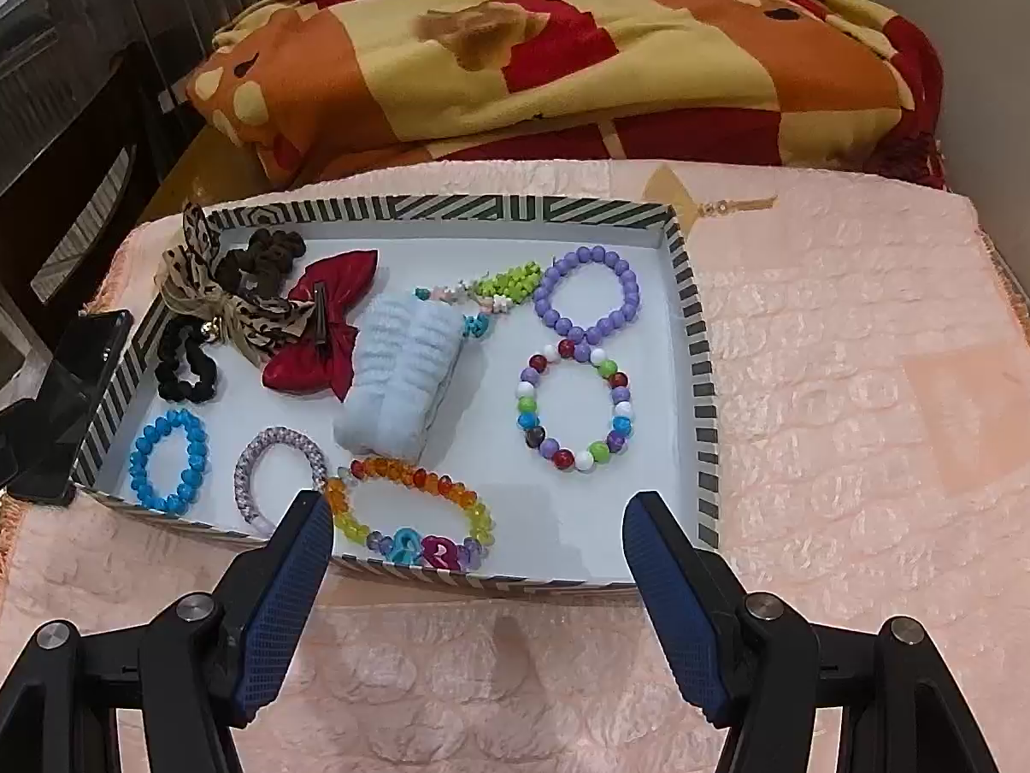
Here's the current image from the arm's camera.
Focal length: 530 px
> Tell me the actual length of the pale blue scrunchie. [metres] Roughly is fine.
~0.08 m
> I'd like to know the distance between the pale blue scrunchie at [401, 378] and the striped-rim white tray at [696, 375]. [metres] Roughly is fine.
~0.14 m
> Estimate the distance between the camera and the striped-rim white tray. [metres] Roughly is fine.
~0.24 m
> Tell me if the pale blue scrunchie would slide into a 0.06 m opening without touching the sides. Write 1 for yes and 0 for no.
1
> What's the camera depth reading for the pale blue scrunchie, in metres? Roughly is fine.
~0.24 m
